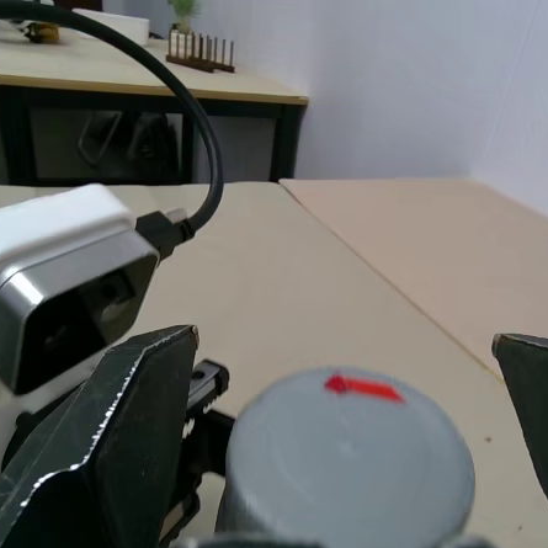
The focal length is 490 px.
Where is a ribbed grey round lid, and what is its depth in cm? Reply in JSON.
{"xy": [347, 461], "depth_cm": 8.3}
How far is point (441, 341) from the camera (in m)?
0.42
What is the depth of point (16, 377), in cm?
11.8
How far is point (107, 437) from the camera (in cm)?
6.1
